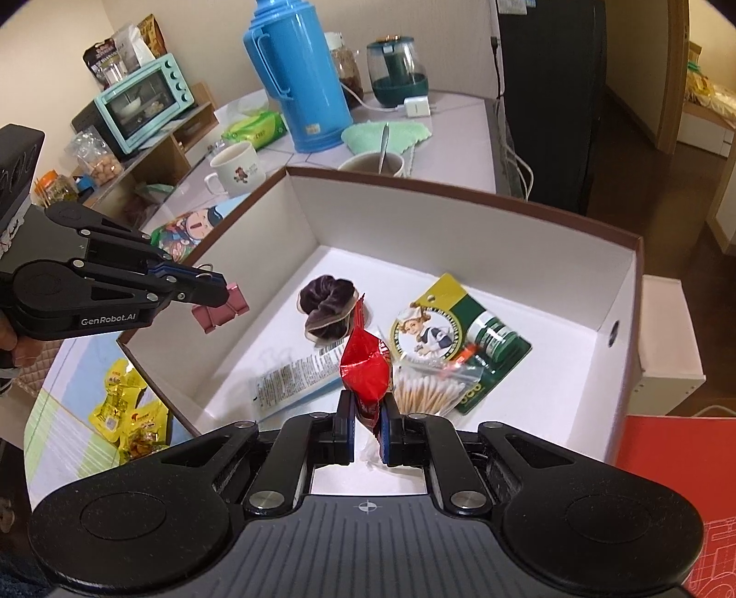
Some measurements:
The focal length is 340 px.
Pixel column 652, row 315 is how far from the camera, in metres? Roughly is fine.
Around 0.66m.
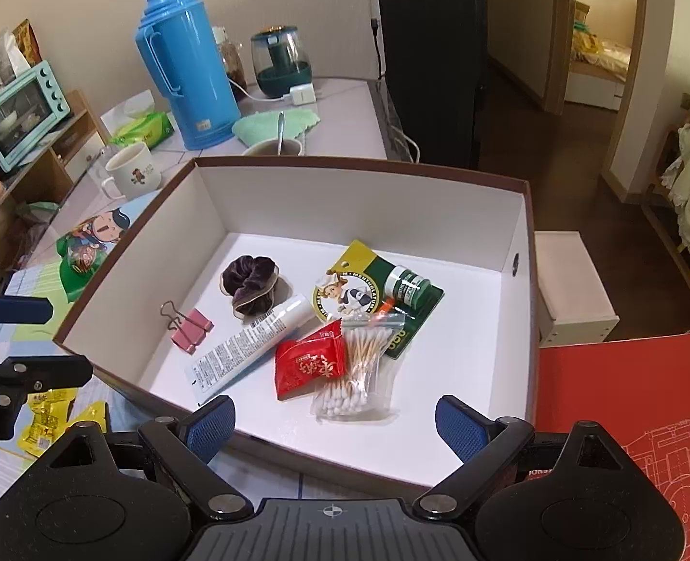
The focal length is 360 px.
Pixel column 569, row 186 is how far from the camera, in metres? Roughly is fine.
Around 1.60m.
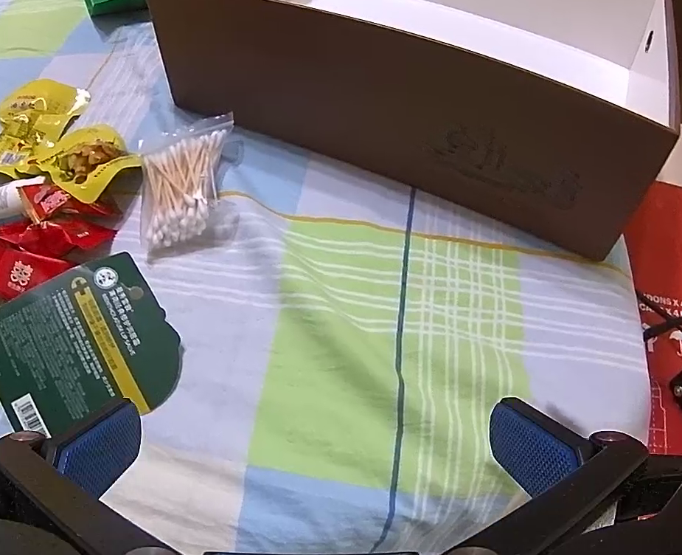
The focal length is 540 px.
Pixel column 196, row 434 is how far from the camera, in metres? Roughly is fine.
Around 0.27m.
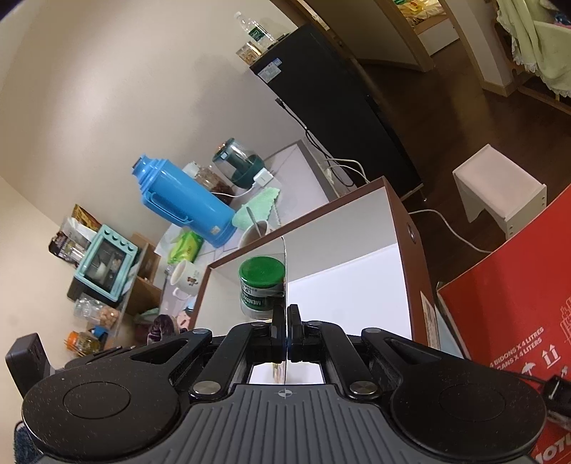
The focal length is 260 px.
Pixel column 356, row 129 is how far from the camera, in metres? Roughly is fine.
Around 0.98m.
